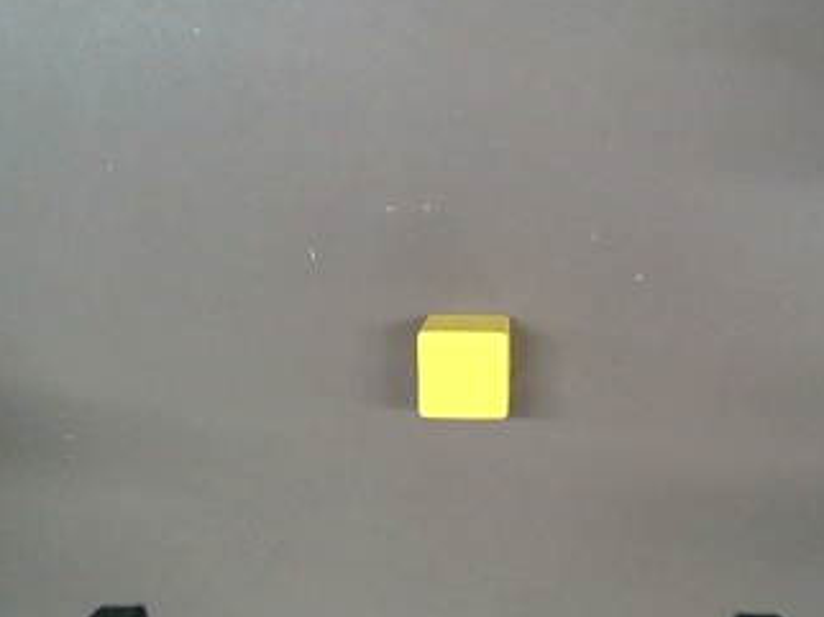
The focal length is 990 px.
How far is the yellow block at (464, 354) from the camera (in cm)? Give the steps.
Physical span ≈ 5.7 cm
Edge pixels: (464, 316), (464, 418)
Apparent span = 418 - 316 = 102 px
Depth = focal length · physical span / apparent span = 990 · 5.7 / 102 = 55.3 cm
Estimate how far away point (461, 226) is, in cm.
58.4
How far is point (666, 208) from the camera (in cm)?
57.9
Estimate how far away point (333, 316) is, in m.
0.594
